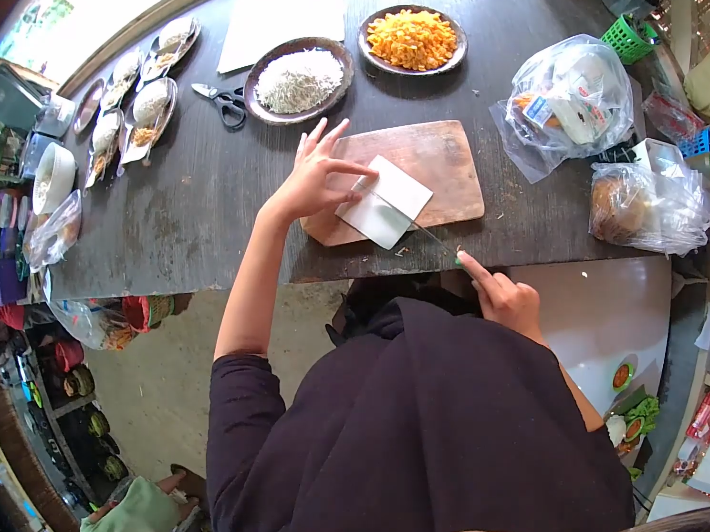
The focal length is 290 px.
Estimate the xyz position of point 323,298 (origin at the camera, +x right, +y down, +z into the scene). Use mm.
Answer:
(-148, 155, 1387)

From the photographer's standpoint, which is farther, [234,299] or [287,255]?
[287,255]

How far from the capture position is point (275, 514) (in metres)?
0.15

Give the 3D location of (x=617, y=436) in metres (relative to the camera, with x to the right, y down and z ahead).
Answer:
(0.636, 0.424, 0.403)

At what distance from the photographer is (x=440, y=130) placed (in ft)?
1.29

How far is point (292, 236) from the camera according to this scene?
1.445 ft

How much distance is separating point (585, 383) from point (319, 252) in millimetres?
639

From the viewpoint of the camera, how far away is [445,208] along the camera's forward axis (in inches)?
15.59

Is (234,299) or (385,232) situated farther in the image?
(385,232)

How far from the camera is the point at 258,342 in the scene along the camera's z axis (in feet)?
1.18

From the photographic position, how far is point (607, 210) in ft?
1.09

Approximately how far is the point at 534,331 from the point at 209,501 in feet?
1.35

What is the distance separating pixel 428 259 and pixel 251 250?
0.810 ft

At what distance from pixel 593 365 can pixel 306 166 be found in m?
0.70

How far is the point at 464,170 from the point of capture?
39.1 cm

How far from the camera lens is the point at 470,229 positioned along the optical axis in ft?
1.35

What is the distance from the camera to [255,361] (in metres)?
0.34

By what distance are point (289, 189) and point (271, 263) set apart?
0.09 meters

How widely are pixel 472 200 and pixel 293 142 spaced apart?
0.29 m

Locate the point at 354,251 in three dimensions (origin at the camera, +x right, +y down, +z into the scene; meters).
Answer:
(-0.001, -0.021, 0.425)
